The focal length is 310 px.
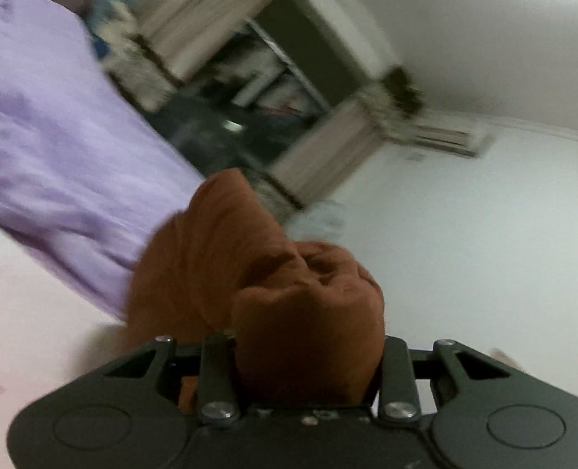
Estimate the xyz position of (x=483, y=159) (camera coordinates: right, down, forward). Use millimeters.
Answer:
(1463, -587, 1959)

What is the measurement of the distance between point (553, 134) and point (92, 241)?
258.6 centimetres

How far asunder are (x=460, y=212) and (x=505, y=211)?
331 millimetres

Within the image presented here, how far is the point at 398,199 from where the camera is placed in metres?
2.377

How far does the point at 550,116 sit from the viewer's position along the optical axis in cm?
144.7

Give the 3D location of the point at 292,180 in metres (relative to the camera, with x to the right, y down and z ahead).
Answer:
(0.032, -0.463, 2.631)

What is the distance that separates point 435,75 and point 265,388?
2861 millimetres

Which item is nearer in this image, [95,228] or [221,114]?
[95,228]

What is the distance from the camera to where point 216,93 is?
2.984 metres

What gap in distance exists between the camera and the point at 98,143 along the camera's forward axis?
55.7 centimetres

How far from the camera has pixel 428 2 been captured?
158.7 centimetres

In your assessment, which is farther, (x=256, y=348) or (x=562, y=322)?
(x=562, y=322)

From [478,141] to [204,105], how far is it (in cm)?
266.8

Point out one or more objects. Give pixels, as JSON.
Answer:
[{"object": "bunched brown jacket", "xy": [263, 273]}]

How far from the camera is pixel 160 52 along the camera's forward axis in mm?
1801

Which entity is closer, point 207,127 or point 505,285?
point 505,285

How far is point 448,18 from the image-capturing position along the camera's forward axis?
1570 mm

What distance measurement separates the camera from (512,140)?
1830mm
